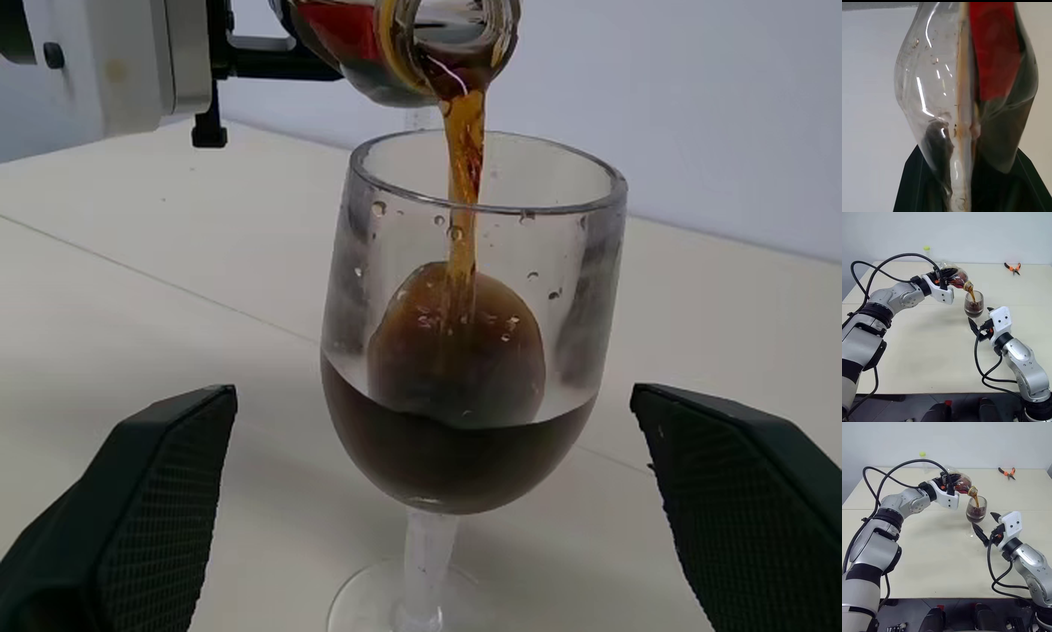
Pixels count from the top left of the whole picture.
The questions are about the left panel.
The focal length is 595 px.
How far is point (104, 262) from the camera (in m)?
0.478
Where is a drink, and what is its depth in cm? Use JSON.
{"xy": [448, 438], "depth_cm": 13.5}
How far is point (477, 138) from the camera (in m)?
0.141
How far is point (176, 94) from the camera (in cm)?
14.3
